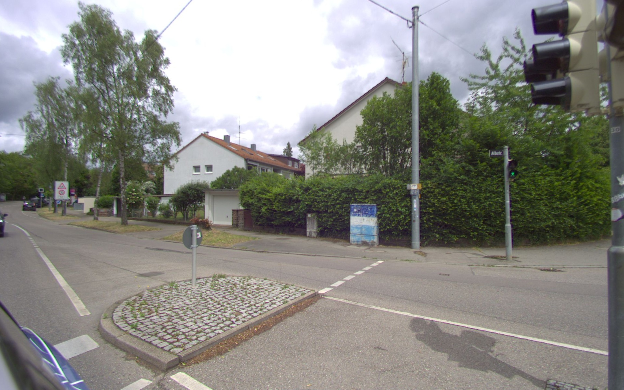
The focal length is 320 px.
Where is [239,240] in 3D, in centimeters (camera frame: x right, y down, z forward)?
(-290, 195, 1380)

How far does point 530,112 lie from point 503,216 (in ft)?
13.7

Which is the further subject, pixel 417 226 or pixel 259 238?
pixel 259 238

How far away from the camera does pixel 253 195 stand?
19.0 m

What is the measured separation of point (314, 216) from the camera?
15.0 m

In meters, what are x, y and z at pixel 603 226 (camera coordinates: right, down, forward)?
(12.80, 1.37, 14.01)

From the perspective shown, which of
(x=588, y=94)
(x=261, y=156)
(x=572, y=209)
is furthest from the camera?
(x=261, y=156)

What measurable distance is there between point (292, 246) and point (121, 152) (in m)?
14.9

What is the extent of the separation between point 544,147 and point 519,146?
881 mm

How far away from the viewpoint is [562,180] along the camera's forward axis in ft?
40.0

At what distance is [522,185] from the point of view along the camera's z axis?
12.0 meters

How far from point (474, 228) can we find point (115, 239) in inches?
650

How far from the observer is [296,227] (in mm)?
16456

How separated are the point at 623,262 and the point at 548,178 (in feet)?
11.9

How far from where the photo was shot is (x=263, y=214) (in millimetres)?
17394

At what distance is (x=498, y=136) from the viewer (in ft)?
40.1

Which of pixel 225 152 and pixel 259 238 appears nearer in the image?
pixel 259 238

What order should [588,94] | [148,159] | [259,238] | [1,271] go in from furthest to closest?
[148,159] → [259,238] → [1,271] → [588,94]

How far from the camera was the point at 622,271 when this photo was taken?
8.23 metres

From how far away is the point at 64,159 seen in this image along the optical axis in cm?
3733

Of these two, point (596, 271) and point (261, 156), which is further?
point (261, 156)

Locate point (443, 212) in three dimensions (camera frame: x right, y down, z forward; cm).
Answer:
(522, 67, 1237)

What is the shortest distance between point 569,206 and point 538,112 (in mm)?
4524
